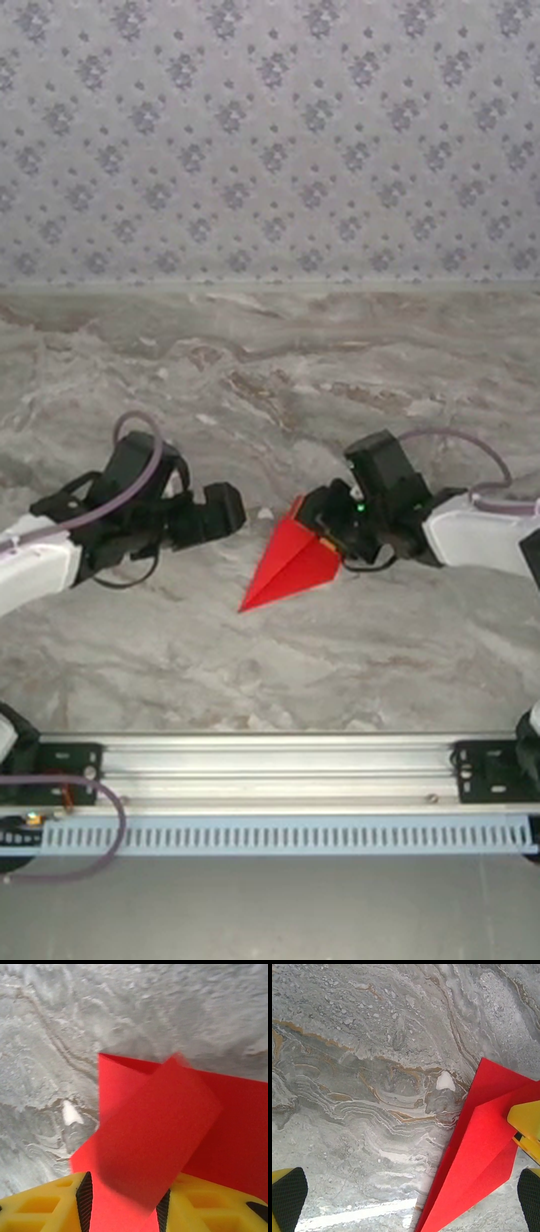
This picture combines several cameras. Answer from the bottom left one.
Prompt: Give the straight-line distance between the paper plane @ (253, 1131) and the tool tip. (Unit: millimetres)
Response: approx. 54 mm

